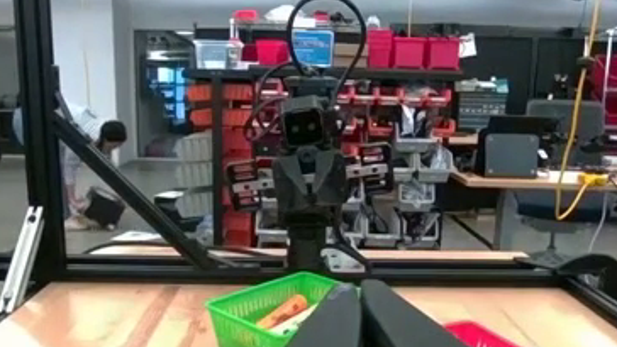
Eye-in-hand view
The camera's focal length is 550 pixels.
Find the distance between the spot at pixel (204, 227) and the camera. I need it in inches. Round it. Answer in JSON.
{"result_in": 104}

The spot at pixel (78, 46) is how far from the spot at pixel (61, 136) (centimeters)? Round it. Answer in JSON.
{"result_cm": 456}

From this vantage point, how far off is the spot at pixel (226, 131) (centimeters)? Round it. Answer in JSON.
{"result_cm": 264}

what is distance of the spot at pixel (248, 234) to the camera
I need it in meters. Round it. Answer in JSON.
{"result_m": 2.58}

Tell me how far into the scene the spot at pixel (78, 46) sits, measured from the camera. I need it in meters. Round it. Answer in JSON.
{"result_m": 4.82}

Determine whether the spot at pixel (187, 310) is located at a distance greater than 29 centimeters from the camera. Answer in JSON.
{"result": true}

